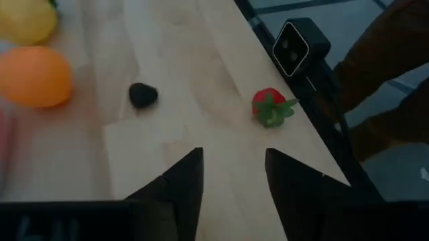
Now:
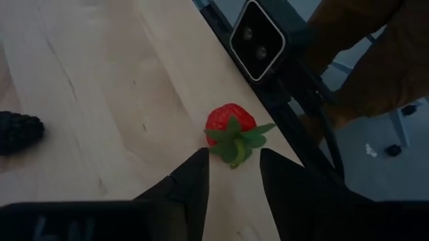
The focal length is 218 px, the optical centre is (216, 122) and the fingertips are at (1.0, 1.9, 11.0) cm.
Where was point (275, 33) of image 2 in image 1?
[303, 43]
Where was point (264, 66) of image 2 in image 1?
[295, 66]
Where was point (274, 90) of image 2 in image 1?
[303, 84]
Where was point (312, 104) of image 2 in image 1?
[325, 91]
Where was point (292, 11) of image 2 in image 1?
[317, 29]
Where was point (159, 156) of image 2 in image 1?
[221, 118]
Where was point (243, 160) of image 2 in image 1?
[276, 124]
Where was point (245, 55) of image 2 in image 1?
[282, 59]
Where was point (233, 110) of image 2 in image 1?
[271, 91]
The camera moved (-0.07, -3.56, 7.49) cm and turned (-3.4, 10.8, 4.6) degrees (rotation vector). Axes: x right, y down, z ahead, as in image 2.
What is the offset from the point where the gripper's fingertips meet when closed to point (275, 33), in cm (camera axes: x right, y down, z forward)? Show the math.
Match in image 1: (303, 43)
Lens distortion: small, but there's too little parallax to triangulate reliably
Estimated depth ≈ 13.6 cm
Right of the camera = (x - centre x) * depth / focal length = (275 - 216) * 13.6 / 218 = 3.7 cm
Down from the camera = (y - centre y) * depth / focal length = (33 - 122) * 13.6 / 218 = -5.6 cm
Offset = (right, down, depth) - fingertips = (3.7, -5.6, 13.6) - (1.0, 1.9, 11.0) = (2.7, -7.5, 2.6) cm
Between the fingers? no
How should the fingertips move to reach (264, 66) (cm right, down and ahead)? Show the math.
Match in image 1: (295, 66)
Lens distortion: small
Without the rotation = (295, 66) rotated by (3.4, -10.8, -4.6) degrees = (247, 51)
Shift in x = 247 - 264 = -17 px
Pixels from centre = 247 - 216 = 31 px
Depth = (focal length * move right - pixels from centre * move ahead) / shift = (218 * (-0.07) - 31 * 7.49) / (-17) = (-15.26 - 232.19) / (-17) = -247.45 / (-17) = 14.6 cm
Right of the camera = (x - centre x) * depth / focal length = (264 - 216) * 14.6 / 218 = 3.2 cm
Down from the camera = (y - centre y) * depth / focal length = (66 - 122) * 14.6 / 218 = -3.8 cm
Offset = (right, down, depth) - fingertips = (3.2, -3.8, 14.6) - (1.0, 1.9, 11.0) = (2.2, -5.7, 3.6) cm
Between the fingers? no
